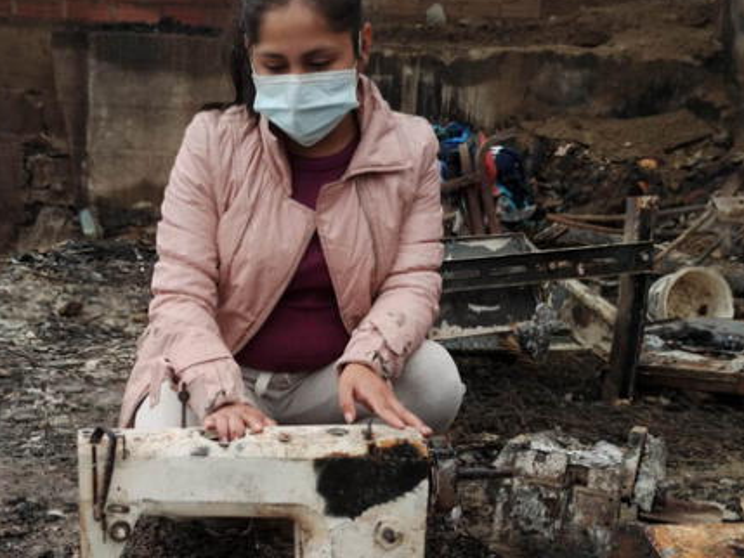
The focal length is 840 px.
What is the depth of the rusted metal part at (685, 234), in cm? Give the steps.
Edges: (654, 260), (713, 210)
Actual size ≈ 22.1 cm
Size in the image = sqrt((713 - 654)^2 + (260 - 210)^2) = 77 px
Distance = focal length * actual size / size in the image = 840 * 22.1 / 77 = 241.1 cm
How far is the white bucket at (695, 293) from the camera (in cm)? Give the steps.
Edges: (647, 297), (733, 294)
Actual size ≈ 39.6 cm
Size in the image = sqrt((733 - 647)^2 + (297 - 294)^2) = 86 px
Distance = focal length * actual size / size in the image = 840 * 39.6 / 86 = 386.8 cm
